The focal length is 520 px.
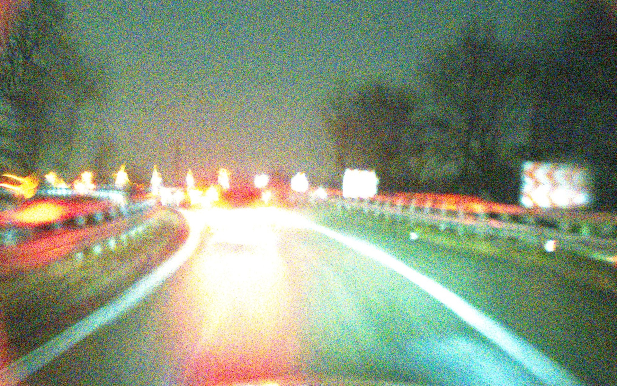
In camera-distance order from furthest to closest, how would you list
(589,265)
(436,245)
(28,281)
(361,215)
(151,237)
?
1. (361,215)
2. (151,237)
3. (436,245)
4. (589,265)
5. (28,281)

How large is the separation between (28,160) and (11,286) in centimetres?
2392

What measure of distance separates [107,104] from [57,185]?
175 feet

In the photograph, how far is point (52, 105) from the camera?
2522cm

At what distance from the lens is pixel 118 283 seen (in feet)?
29.1

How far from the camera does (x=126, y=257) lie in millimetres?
11470

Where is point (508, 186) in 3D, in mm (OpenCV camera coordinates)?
(4749, -85, 12659)

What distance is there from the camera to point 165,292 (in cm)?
782

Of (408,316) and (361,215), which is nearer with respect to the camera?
(408,316)

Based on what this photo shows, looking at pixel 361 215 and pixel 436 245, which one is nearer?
pixel 436 245

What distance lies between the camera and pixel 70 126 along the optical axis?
28484 millimetres

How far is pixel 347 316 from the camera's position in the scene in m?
6.41

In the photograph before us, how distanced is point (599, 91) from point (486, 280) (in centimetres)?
979

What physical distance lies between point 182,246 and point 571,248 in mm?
9595

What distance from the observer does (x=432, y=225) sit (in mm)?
16812

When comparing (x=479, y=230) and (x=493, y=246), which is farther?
(x=479, y=230)

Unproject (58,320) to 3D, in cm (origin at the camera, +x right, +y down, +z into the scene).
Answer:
(-307, 150, 624)

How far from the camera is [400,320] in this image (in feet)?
20.1

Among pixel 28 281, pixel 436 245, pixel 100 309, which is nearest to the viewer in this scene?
pixel 100 309

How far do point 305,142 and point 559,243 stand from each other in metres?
25.9

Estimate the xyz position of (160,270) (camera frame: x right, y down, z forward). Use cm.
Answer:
(-292, 146, 988)

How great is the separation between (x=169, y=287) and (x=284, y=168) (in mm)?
27247

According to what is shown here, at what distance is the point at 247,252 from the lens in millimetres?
12157
